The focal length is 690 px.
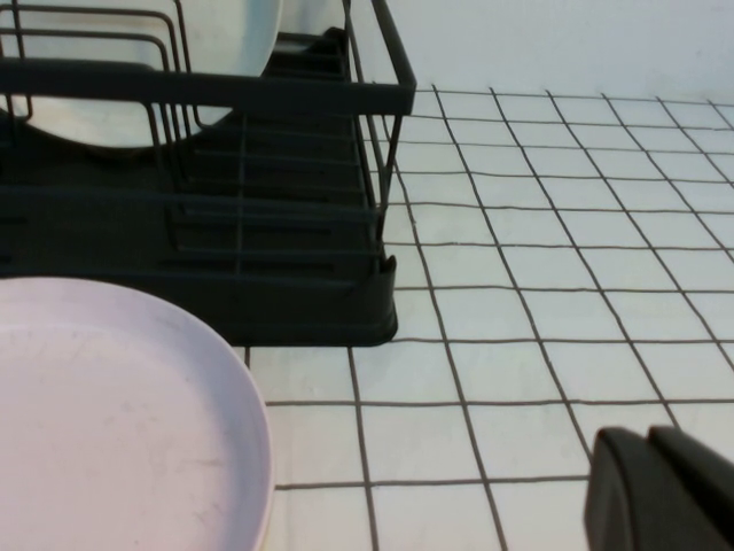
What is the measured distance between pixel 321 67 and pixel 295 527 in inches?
13.17

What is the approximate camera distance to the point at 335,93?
0.247 meters

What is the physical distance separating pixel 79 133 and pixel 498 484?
0.947 ft

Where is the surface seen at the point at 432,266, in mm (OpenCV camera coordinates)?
(42, -9, 389)

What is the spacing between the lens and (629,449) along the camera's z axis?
0.103 m

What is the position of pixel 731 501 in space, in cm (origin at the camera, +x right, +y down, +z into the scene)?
(4.7, 2.7, 8.8)

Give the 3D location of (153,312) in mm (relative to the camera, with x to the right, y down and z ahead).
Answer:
(-88, 13, 298)

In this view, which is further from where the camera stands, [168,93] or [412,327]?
[412,327]

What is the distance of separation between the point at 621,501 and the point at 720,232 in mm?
405

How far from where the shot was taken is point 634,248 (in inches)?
16.60

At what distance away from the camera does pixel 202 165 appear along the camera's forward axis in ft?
1.334

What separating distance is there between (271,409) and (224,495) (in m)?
0.053

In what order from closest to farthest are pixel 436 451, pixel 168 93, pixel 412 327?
pixel 168 93, pixel 436 451, pixel 412 327

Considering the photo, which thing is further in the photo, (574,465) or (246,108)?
(574,465)

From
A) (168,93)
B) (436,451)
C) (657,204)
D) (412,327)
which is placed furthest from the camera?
(657,204)

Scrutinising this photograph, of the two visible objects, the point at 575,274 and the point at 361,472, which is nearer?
the point at 361,472

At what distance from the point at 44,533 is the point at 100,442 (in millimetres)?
39

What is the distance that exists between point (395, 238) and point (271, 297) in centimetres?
11.1

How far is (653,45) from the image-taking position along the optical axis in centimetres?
55.4

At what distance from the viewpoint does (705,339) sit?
36.8 cm

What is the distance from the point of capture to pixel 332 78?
476mm

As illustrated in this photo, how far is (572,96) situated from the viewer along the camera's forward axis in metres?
0.565

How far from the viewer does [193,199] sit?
30.1 centimetres
